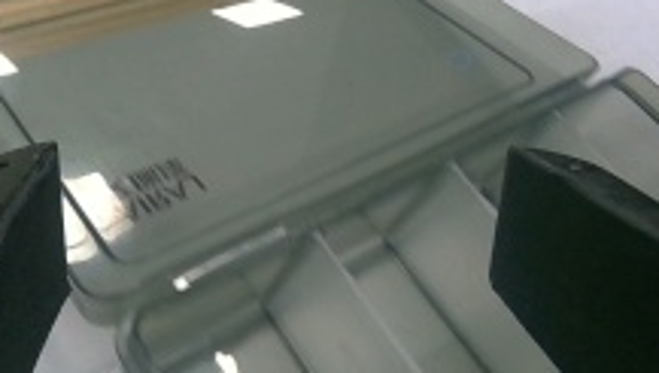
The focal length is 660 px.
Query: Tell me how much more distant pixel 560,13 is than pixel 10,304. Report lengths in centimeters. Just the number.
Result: 25.6
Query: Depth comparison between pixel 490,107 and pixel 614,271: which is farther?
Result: pixel 490,107
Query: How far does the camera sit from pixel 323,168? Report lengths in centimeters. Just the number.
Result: 22.1
